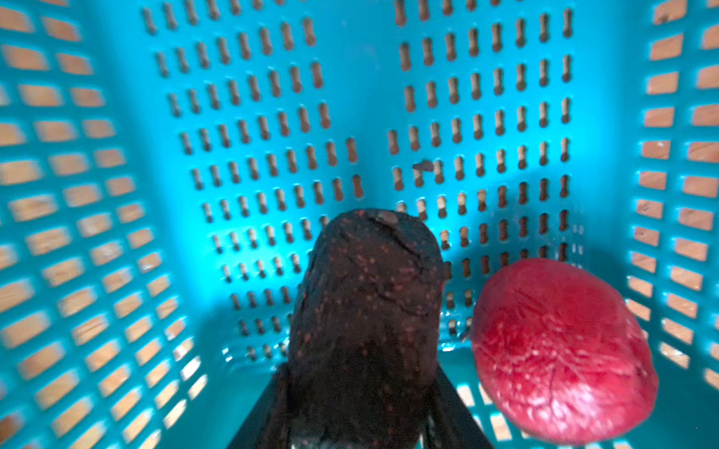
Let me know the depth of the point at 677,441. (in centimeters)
10.9 centimeters

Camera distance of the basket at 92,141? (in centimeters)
10.6 centimeters

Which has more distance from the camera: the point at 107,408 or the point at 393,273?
The point at 107,408

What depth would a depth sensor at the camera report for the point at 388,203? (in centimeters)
13.1 centimeters

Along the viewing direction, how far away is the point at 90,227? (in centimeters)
10.5 centimeters

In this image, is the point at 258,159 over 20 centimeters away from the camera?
No

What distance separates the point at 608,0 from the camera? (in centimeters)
10.3 centimeters

